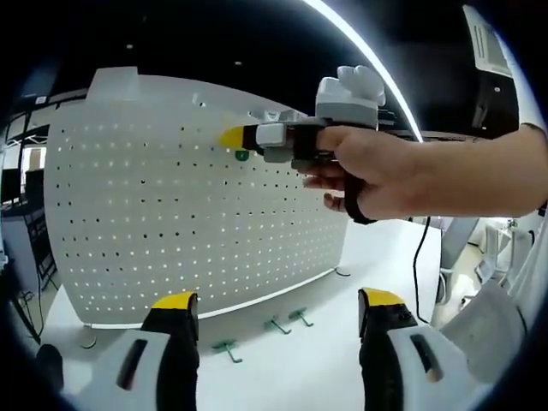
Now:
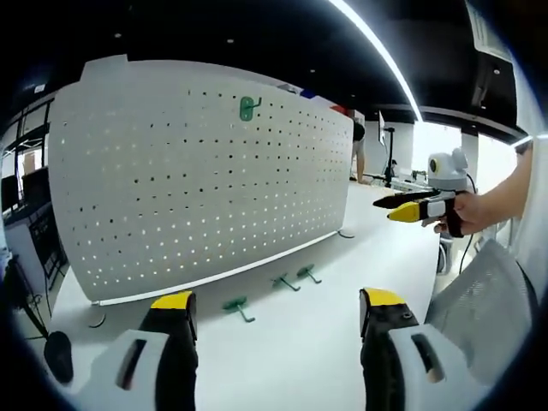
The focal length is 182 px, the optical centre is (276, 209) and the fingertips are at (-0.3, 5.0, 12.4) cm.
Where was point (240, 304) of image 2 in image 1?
[228, 344]
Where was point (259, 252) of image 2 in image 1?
[252, 283]
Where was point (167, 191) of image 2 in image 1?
[160, 214]
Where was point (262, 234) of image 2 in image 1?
[256, 264]
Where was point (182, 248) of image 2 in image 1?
[172, 273]
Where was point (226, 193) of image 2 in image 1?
[219, 221]
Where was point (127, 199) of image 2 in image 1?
[118, 218]
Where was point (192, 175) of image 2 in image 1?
[186, 200]
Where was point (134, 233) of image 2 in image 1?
[125, 252]
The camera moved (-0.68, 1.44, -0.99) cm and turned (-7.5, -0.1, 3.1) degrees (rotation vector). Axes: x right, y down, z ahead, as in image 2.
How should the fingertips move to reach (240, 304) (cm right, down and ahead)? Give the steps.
In image 1: (228, 344)
Lens distortion: too large to triangulate
Depth by eye ≈ 26.9 cm
Right of the camera ≈ -6.0 cm
Down from the camera ≈ 15.8 cm
From the fingertips = (right, down, depth) − fingertips = (-6.0, 15.8, 26.9) − (-0.3, 5.0, 12.4) = (-5.7, 10.8, 14.5) cm
Between the fingers? no
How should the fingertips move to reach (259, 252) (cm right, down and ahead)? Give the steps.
In image 1: (252, 283)
Lens distortion: small
Without the rotation = (252, 283) rotated by (7.5, 0.1, -3.1) degrees = (257, 258)
Shift in y = 258 − 252 = 6 px, too small to triangulate
Depth by eye ≈ 38.3 cm
Right of the camera ≈ -3.6 cm
Down from the camera ≈ 9.3 cm
From the fingertips = (right, down, depth) − fingertips = (-3.6, 9.3, 38.3) − (-0.3, 5.0, 12.4) = (-3.3, 4.3, 25.9) cm
Between the fingers? no
